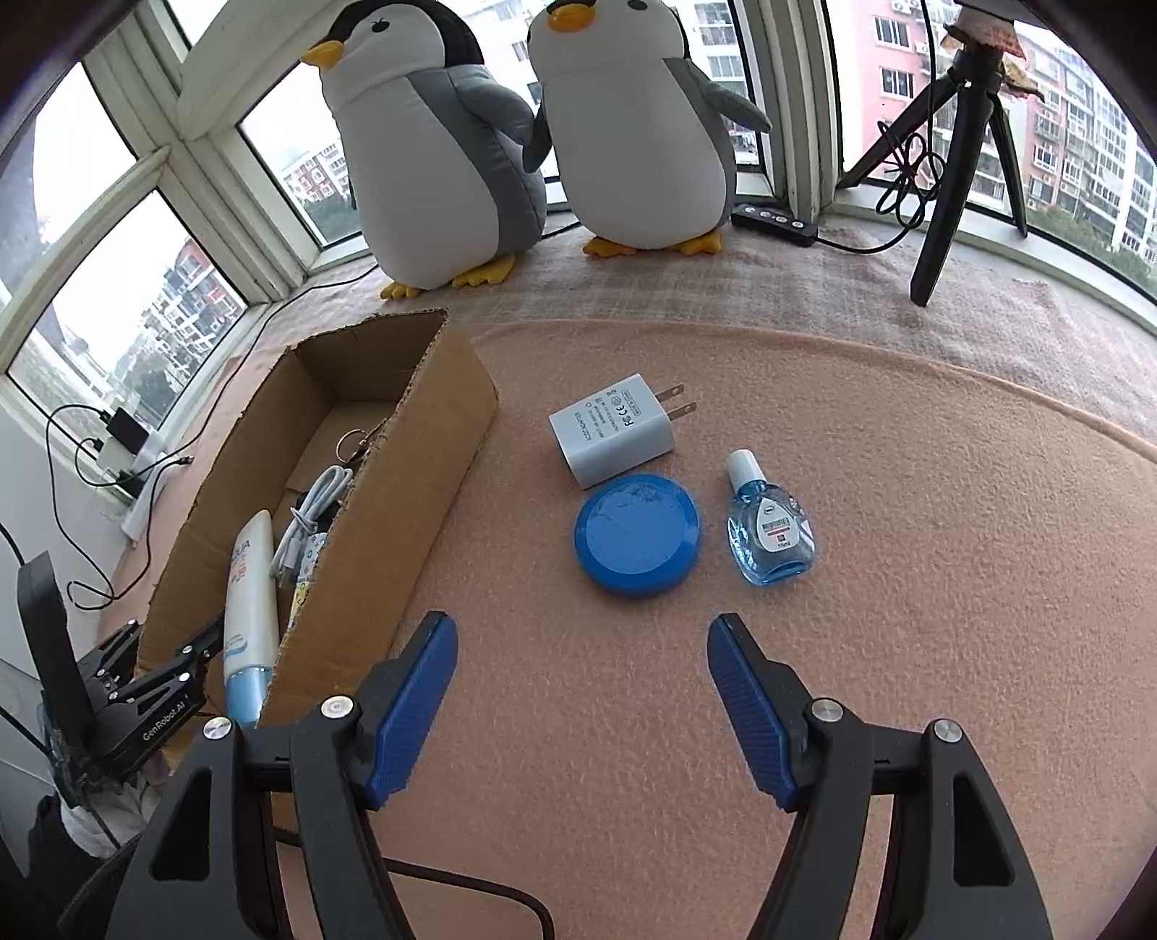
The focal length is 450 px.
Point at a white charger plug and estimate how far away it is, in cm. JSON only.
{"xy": [615, 437], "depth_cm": 18.2}
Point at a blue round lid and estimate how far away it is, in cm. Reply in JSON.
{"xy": [635, 535], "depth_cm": 16.7}
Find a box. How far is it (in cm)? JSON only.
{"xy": [361, 520], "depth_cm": 15.5}
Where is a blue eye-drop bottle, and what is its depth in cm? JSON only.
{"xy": [771, 531], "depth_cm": 14.8}
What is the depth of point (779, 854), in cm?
10.5
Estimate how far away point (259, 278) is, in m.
0.501
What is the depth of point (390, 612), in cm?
18.0
